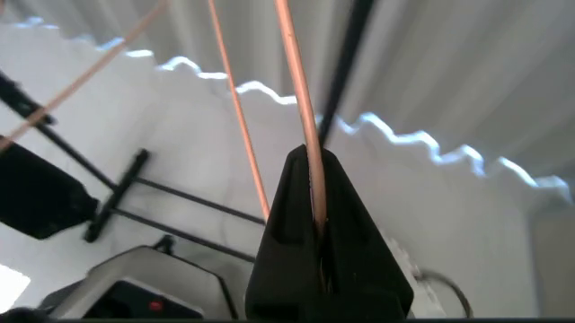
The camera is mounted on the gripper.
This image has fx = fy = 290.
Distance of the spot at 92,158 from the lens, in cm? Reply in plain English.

The z-distance from the camera to the spot at 92,158 is 121.4 centimetres.

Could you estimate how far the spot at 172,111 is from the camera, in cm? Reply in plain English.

The spot at 172,111 has a depth from the camera of 133.3 centimetres.

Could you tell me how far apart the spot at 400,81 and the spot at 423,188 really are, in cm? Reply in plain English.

The direct distance between the spot at 400,81 and the spot at 423,188 works out to 46.6 centimetres.

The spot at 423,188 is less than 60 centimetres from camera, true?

Nope

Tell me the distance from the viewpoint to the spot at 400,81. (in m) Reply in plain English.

Relative to the camera, the spot at 400,81 sits at a depth of 1.048 metres.

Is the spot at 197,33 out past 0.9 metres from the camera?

Yep

